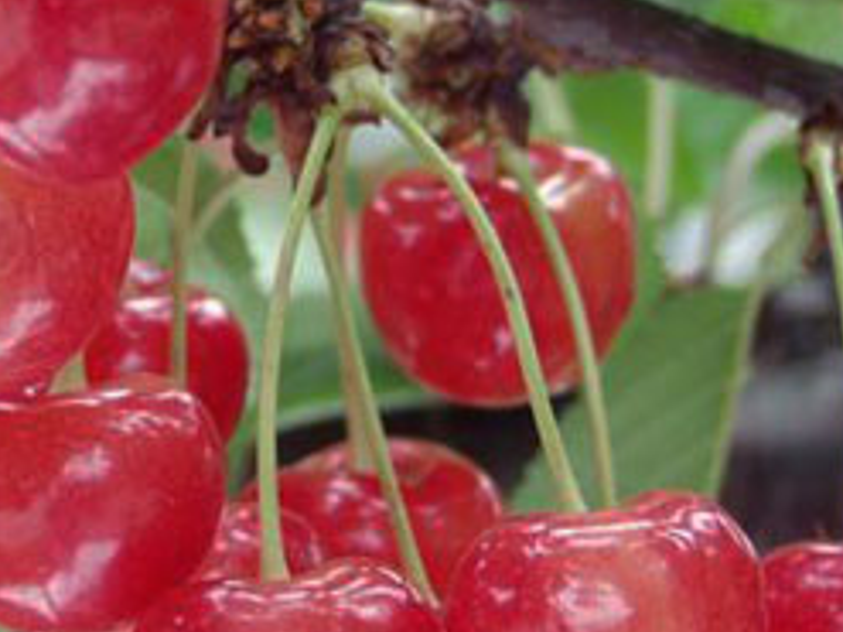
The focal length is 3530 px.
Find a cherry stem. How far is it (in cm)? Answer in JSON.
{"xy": [278, 346], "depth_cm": 25.3}
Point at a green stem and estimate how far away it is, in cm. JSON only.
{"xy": [363, 387], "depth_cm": 27.0}
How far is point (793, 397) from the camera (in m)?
0.393
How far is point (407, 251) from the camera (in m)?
0.296
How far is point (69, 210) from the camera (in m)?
0.243
